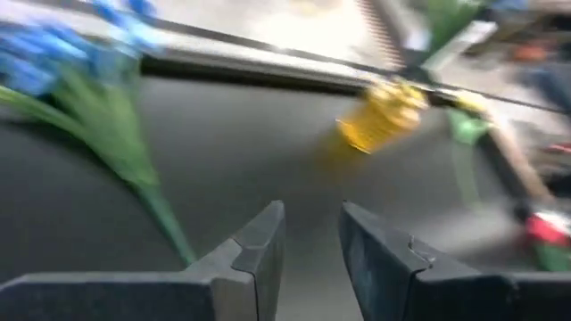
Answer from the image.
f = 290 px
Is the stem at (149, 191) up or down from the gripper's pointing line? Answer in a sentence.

For pointing at the stem at (149, 191), the required vertical shift in the gripper frame is down.

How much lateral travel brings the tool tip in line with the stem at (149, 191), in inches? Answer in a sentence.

The arm's lateral step to align the jaws with the stem at (149, 191) is 5.2 inches left.

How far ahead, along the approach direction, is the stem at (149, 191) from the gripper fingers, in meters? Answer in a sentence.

Along where the gripper points, the separation between its tips and the stem at (149, 191) is 0.130 meters.

